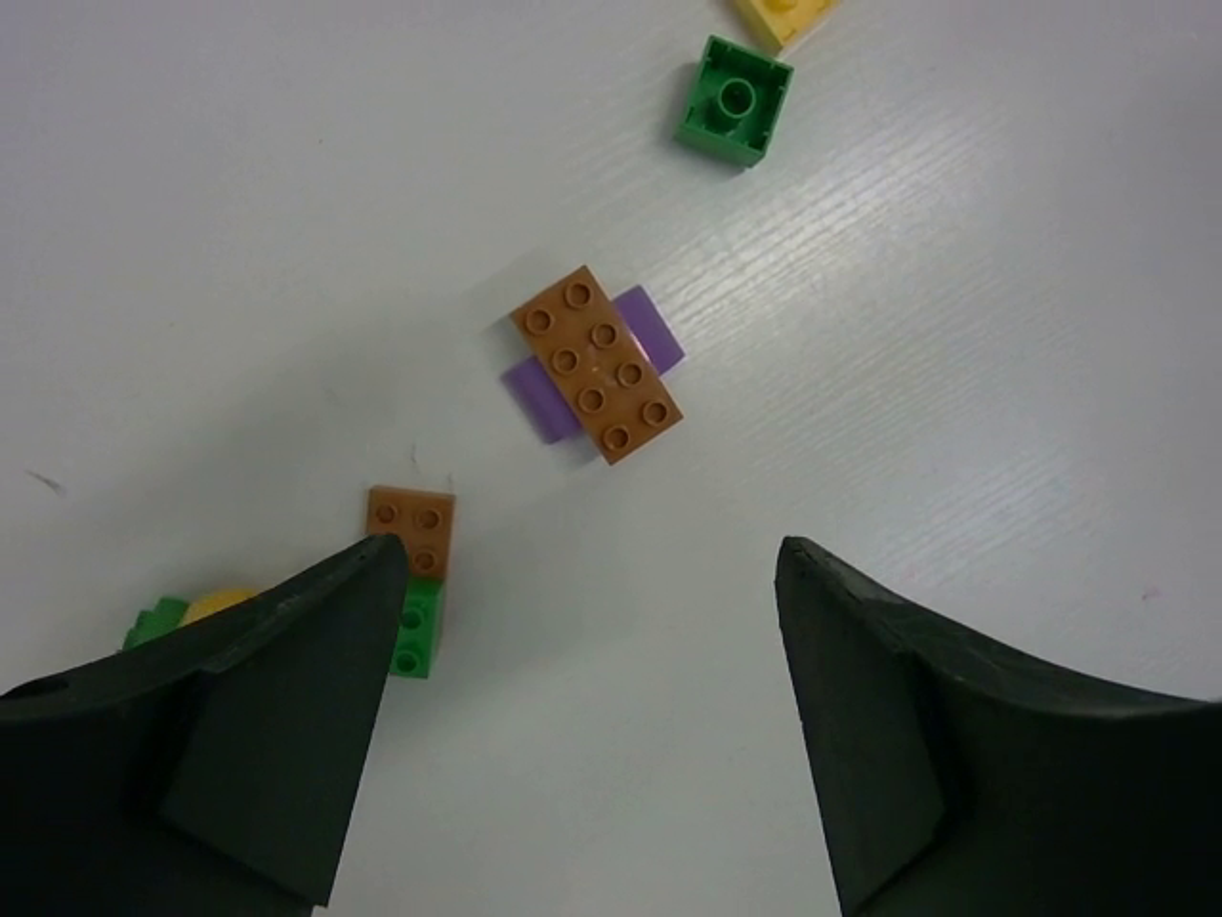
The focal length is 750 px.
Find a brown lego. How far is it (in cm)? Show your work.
Location: (579, 335)
Opposite edges: (548, 291), (647, 440)
Size in the image = sqrt((647 - 548)^2 + (440 - 291)^2) = 179 px
Actual size: about 6.2 cm
Distance from the camera = focal length * actual size / size in the image = 750 * 6.2 / 179 = 26.0 cm
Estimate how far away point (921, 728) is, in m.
0.077
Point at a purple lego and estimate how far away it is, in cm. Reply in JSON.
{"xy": [537, 392], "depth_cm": 27.2}
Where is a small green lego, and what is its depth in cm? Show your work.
Location: (739, 86)
Opposite edges: (691, 88), (775, 118)
Size in the image = sqrt((775 - 691)^2 + (118 - 88)^2) = 89 px
Actual size: about 3.2 cm
Distance from the camera = focal length * actual size / size in the image = 750 * 3.2 / 89 = 27.0 cm
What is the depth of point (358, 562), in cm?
12.6
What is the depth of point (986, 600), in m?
0.313
